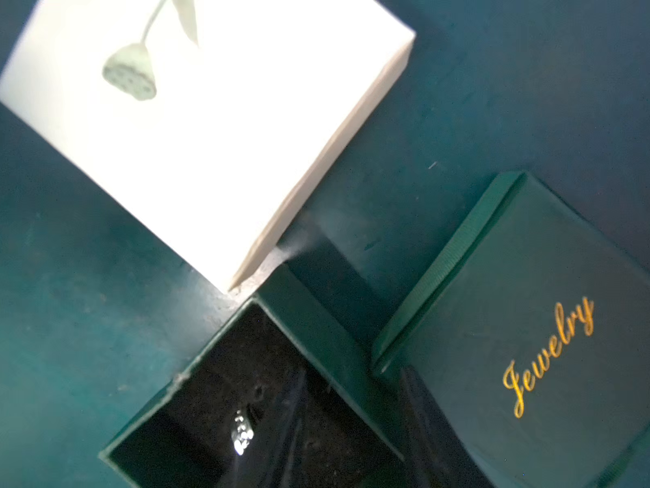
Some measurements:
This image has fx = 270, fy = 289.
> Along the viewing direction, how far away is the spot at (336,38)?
~7.3 centimetres
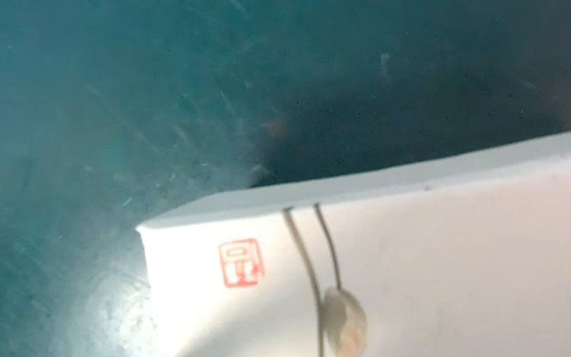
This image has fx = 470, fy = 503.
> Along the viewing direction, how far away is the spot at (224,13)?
~12.3 centimetres
